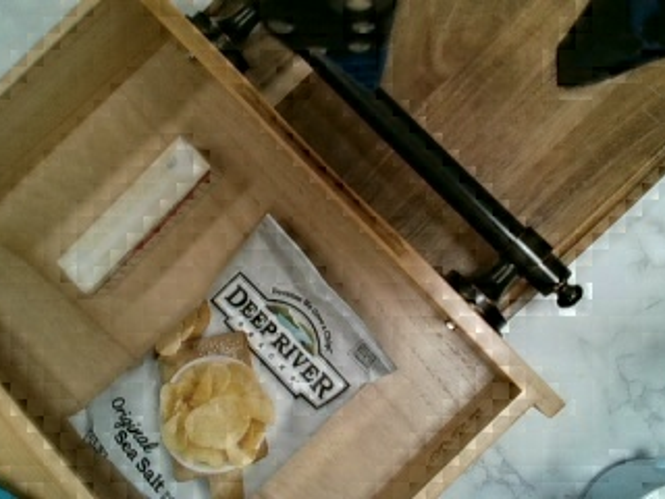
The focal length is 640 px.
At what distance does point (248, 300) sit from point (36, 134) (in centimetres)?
18.5

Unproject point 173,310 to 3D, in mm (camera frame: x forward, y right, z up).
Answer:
(442, -109, -42)

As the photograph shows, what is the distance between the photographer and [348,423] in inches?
16.70

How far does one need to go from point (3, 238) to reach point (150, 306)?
11.7 cm

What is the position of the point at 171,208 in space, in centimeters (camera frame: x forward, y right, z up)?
(41.9, -10.5, 2.6)

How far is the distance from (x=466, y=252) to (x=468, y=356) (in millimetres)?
71

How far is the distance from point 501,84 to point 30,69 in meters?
0.31

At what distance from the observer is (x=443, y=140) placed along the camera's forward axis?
44.7 cm

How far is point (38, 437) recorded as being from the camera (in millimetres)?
337

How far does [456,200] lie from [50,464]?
26.2 centimetres

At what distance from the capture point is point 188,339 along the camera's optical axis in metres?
0.40

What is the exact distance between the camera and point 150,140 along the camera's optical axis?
454 mm

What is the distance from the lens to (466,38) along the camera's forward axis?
17.83 inches

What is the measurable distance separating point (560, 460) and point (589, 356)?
0.07m

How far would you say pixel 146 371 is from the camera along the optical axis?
407 mm

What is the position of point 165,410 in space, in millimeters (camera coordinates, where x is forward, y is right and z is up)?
(398, -103, -99)

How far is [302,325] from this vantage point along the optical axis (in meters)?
0.41

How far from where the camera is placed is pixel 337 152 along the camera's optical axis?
454 millimetres
